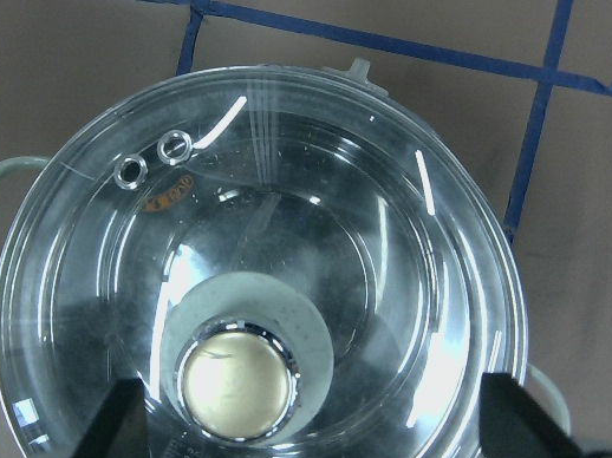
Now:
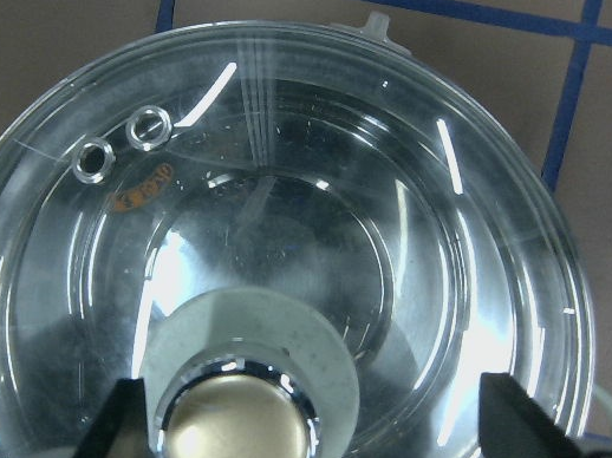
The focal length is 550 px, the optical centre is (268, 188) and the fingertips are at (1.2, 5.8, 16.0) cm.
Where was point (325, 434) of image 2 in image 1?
[305, 390]
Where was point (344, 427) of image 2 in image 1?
[321, 384]
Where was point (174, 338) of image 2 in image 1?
[190, 310]
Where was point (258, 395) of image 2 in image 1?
[253, 348]
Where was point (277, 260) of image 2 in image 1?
[276, 265]
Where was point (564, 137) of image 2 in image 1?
[528, 166]
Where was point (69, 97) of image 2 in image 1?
[112, 122]
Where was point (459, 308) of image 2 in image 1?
[431, 312]
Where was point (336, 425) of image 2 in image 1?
[314, 382]
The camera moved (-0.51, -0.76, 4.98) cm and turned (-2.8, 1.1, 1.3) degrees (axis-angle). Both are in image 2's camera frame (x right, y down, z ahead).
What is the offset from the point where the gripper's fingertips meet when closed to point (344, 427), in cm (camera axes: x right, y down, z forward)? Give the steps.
Match in image 1: (321, 384)
Lens distortion: small
With the camera's turn undone = (321, 384) rotated by (2.8, -1.1, -1.3) degrees = (314, 353)
Disparity in y = 353 - 427 = -74 px
Pixels from centre = 353 - 188 = 165 px
Depth = (focal length * move down - pixels from centre * move ahead) / disparity = (550 * (-0.76) - 165 * 4.98) / (-74) = (-418 - 821.7) / (-74) = -1239.7 / (-74) = 16.8 cm
Right of the camera = (x - centre x) * depth / focal length = (344 - 268) * 16.8 / 550 = 2.3 cm
Down from the camera = (y - centre y) * depth / focal length = (427 - 188) * 16.8 / 550 = 7.3 cm
From the fingertips = (right, down, depth) - fingertips = (2.3, 7.3, 16.8) - (1.2, 5.8, 16.0) = (1.1, 1.5, 0.8) cm
Between the fingers? maybe
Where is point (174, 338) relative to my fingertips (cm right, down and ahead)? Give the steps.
Match in image 1: (190, 310)
Lens distortion: small
With the camera's turn undone = (190, 310) rotated by (2.8, -1.1, -1.3) degrees = (182, 284)
Disparity in y = 284 - 338 = -54 px
Pixels from centre = 284 - 188 = 96 px
Depth = (focal length * move down - pixels from centre * move ahead) / disparity = (550 * (-0.76) - 96 * 4.98) / (-54) = (-418 - 478.08) / (-54) = -896.08 / (-54) = 16.6 cm
Right of the camera = (x - centre x) * depth / focal length = (174 - 268) * 16.6 / 550 = -2.8 cm
Down from the camera = (y - centre y) * depth / focal length = (338 - 188) * 16.6 / 550 = 4.5 cm
From the fingertips = (right, down, depth) - fingertips = (-2.8, 4.5, 16.6) - (1.2, 5.8, 16.0) = (-4.0, -1.3, 0.6) cm
Between the fingers? maybe
